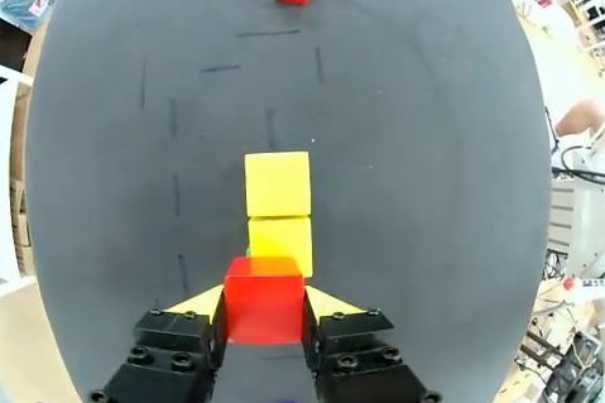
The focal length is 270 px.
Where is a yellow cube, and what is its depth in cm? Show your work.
Location: (278, 177)
Edge pixels: (246, 184), (310, 184)
Span in the image = 310 − 246 = 64 px
Real span ≈ 3.0 cm
Distance = focal length × real span / span in the image = 270 × 3.0 / 64 = 12.7 cm
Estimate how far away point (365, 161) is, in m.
0.211
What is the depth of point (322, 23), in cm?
21.0
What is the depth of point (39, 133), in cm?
22.7
